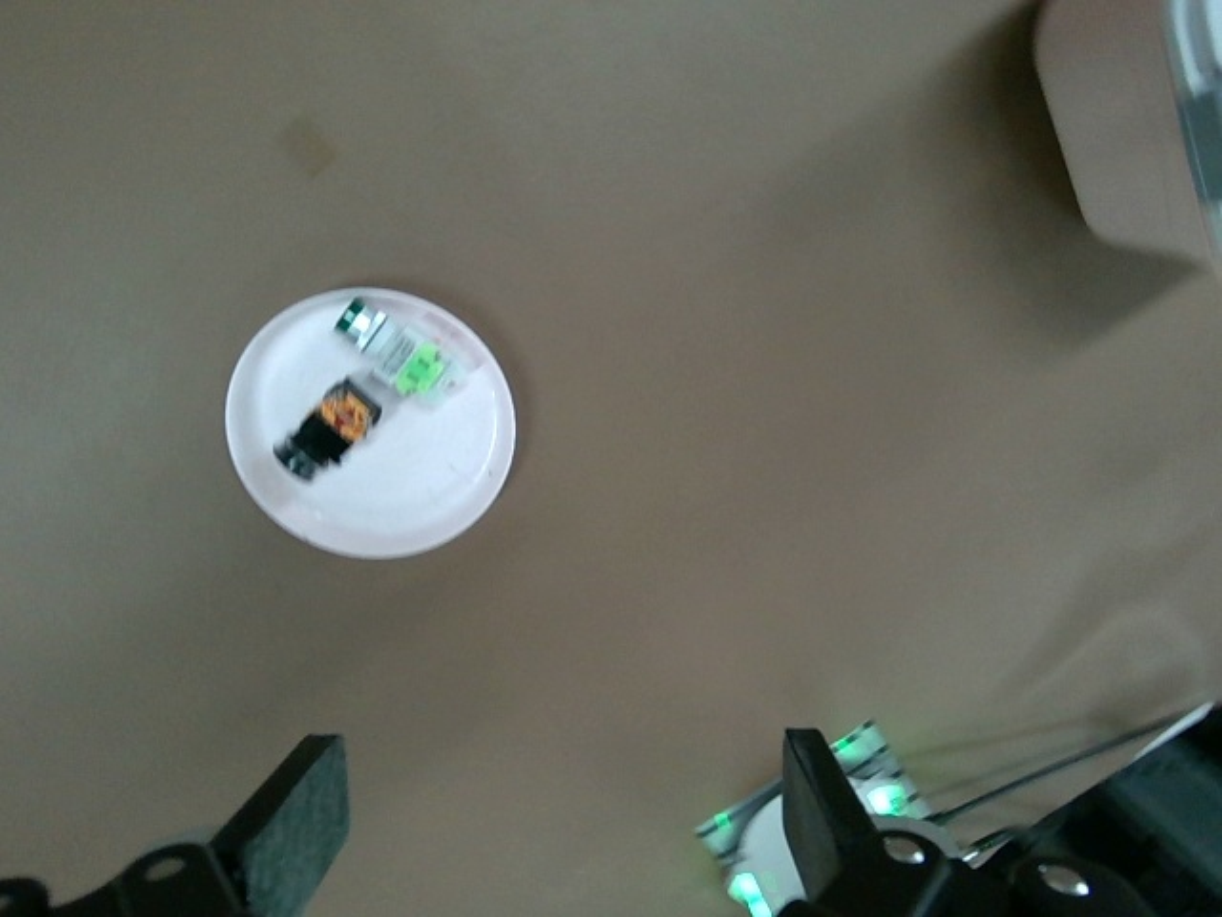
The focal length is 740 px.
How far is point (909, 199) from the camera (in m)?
0.526
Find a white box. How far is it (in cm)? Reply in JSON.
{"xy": [1127, 132], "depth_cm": 44.9}
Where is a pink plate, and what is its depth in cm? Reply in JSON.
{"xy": [411, 503], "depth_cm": 53.4}
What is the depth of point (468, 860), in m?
0.657
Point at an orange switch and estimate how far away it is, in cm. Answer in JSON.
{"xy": [329, 425], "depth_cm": 48.8}
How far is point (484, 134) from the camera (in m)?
0.462
